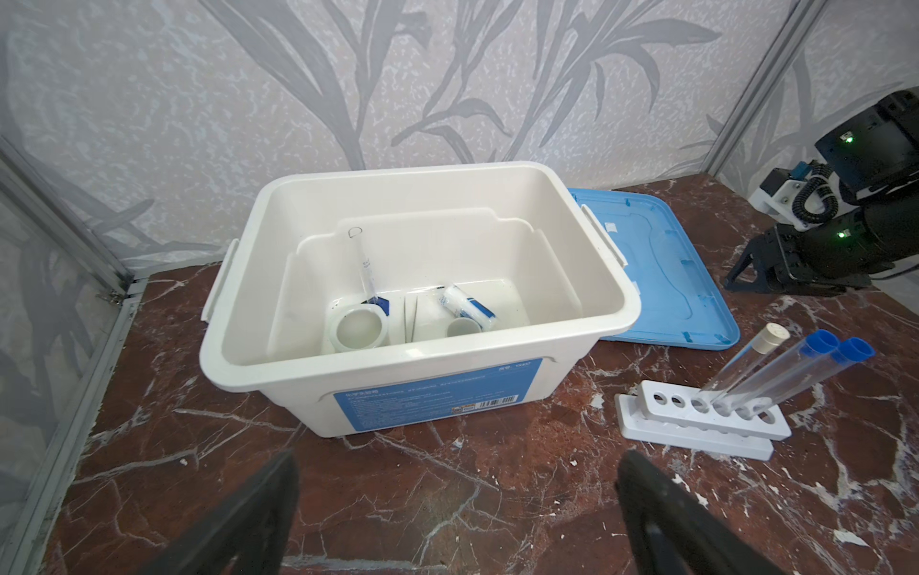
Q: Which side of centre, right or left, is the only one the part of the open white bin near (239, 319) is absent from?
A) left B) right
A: B) right
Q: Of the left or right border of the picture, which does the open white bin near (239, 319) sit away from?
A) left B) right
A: B) right
